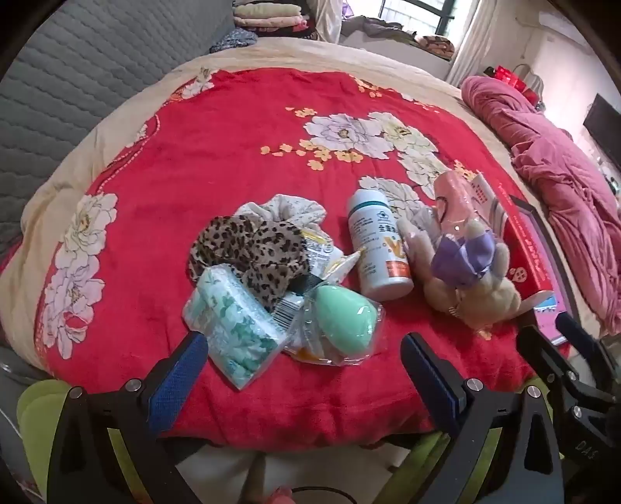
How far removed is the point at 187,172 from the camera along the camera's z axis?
0.264 meters

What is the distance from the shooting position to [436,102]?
66.8 cm

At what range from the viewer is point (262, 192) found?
10.25 inches

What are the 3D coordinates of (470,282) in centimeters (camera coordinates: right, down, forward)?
(13.2, 1.3, 16.0)

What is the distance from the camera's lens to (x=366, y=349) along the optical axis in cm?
14.7

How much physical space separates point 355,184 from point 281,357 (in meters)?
0.230

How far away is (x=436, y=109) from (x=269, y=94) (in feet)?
1.733

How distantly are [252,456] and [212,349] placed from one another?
521mm

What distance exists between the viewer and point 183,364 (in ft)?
0.276

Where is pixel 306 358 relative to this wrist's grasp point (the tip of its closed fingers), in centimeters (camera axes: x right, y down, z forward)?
(0.0, 3.6, 4.2)

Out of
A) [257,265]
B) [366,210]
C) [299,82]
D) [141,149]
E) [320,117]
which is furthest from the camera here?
[299,82]

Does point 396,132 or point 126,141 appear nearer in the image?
point 126,141

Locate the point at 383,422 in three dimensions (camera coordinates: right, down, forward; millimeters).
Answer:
(64, 131, 163)

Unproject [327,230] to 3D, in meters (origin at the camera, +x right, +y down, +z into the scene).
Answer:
(0.022, -0.036, 0.246)

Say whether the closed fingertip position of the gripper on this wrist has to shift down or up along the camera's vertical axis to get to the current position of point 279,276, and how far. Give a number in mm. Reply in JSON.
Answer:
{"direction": "up", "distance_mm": 27}

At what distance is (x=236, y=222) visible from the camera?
175mm

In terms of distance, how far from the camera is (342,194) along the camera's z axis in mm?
281

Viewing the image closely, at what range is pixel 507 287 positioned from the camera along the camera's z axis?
153 mm

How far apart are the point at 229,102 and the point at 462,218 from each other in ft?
1.521

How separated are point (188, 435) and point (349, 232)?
24.6 cm

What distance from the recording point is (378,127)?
1.319 feet

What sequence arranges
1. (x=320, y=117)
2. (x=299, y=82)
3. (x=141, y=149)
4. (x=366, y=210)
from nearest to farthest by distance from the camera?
(x=366, y=210) < (x=141, y=149) < (x=320, y=117) < (x=299, y=82)

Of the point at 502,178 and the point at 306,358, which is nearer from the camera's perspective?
the point at 306,358

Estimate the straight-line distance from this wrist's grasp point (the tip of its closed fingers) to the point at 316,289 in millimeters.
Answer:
40

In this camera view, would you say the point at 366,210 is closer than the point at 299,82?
Yes

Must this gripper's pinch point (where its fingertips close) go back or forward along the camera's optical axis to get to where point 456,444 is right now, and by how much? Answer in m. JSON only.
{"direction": "back", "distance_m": 0.090}
